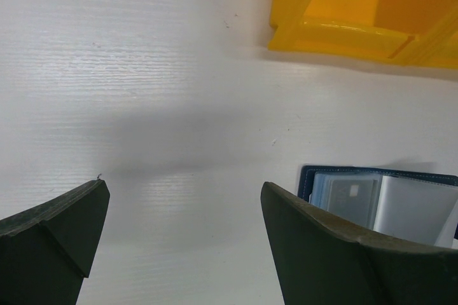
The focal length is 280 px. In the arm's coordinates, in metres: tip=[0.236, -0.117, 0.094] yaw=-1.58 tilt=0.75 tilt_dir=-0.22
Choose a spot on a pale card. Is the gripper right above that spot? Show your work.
Pale card: pixel (352, 194)
Spot straight below the gripper: (168, 159)
Gap right in the picture ≈ 0.175 m
Gap up in the picture ≈ -0.039 m
Picture right, in the arm's axes = (cos(yaw), sin(yaw)) = (cos(-1.58), sin(-1.58)) = (-0.009, -1.000)
Picture up, in the arm's axes = (-sin(yaw), cos(yaw)) = (1.000, -0.009)
Move = gap right × picture right + gap up × picture up = 0.175 × (-0.009, -1.000) + (-0.039) × (1.000, -0.009) = (-0.041, -0.175) m
Goal = tip + move = (0.236, -0.117) + (-0.041, -0.175) = (0.195, -0.292) m
Length of the move = √((-0.041)² + (-0.175)²) = 0.180 m
Lined up (within 0.02 m)? 0.180 ≥ 0.02, so no
